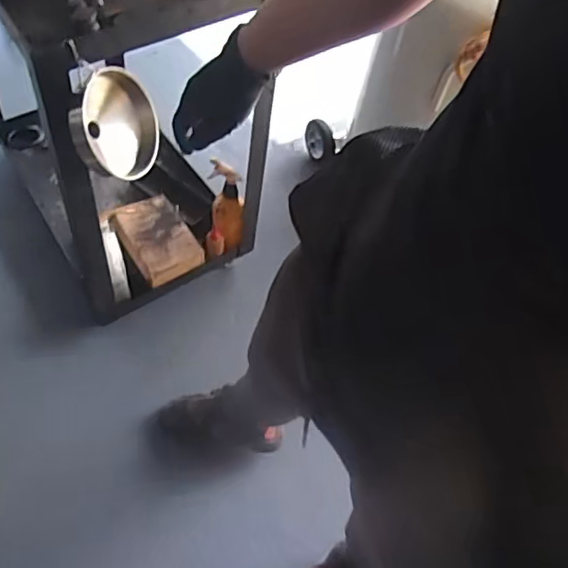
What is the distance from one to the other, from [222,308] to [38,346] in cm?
50.6

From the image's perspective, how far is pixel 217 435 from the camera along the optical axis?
126.7cm

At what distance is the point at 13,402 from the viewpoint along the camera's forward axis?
139.2 cm

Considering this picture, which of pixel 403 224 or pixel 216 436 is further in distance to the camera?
pixel 216 436

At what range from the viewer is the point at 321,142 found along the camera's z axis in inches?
69.67

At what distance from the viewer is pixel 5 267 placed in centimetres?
147.3

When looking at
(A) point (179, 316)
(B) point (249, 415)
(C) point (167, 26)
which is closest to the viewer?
(C) point (167, 26)

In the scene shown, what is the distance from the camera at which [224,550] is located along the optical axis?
1.25 metres

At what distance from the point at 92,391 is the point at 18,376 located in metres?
0.19

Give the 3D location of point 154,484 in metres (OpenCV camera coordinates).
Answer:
(-0.285, 0.435, 1.279)

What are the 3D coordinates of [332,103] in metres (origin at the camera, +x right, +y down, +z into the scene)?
(0.159, -0.598, 1.858)

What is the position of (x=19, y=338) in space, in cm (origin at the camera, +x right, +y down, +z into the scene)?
(-69.2, 14.3, 145.5)

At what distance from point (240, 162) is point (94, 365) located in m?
0.68

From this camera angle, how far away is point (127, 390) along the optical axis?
1.51 meters

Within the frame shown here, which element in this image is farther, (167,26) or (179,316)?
(179,316)

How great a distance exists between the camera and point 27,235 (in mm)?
1514

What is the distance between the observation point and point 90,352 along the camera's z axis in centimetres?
152.5

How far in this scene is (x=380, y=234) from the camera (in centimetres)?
54.7

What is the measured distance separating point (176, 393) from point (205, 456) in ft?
0.94

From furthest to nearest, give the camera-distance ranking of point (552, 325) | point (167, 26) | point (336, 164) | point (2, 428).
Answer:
point (2, 428) > point (167, 26) > point (336, 164) > point (552, 325)

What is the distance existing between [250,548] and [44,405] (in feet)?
1.98

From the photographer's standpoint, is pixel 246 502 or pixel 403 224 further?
pixel 246 502

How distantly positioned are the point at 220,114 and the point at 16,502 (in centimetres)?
106.4
